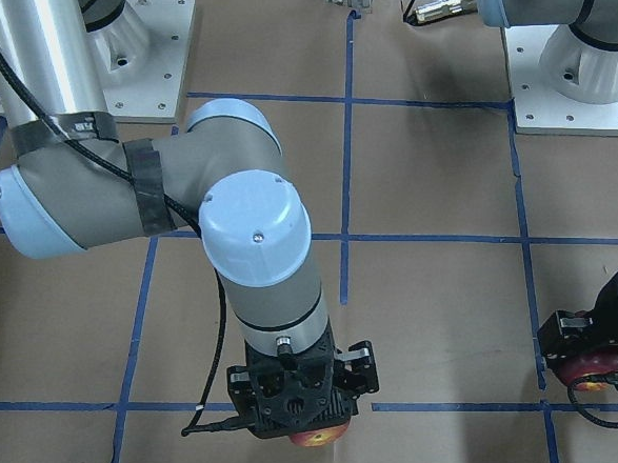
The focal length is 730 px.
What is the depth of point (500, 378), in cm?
88.6
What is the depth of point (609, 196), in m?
1.03
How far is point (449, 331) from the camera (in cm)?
90.9
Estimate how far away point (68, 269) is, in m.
0.93
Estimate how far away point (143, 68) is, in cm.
108.3
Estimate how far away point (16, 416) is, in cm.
83.1
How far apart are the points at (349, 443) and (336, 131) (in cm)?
46.6
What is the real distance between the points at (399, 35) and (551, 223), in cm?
41.2
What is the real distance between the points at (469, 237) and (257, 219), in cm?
51.4
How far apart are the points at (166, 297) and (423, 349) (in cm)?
32.6
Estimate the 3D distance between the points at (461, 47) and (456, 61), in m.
0.04
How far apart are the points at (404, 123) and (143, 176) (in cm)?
57.4
